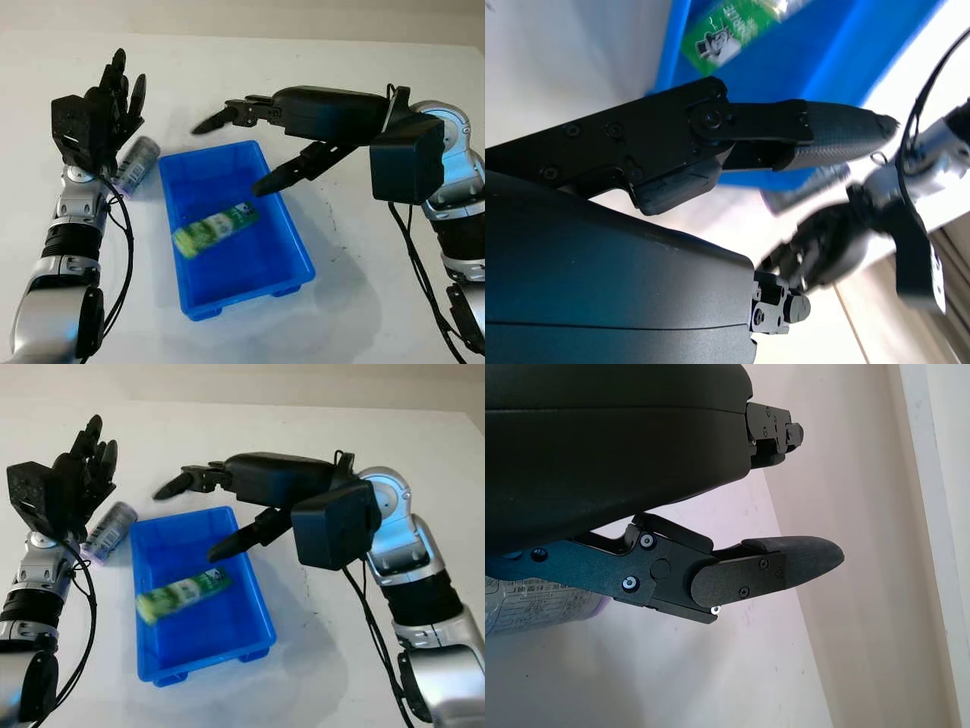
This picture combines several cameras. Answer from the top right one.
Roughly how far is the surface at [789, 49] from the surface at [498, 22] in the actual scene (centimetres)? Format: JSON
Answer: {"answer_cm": 23.4}
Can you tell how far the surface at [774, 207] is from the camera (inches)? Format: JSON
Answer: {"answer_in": 14.9}
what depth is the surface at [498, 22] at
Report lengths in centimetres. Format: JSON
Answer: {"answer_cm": 21.1}
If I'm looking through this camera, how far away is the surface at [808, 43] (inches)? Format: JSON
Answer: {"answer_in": 11.2}
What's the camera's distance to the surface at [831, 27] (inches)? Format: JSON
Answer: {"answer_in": 10.9}
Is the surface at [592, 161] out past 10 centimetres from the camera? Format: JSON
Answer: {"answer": false}
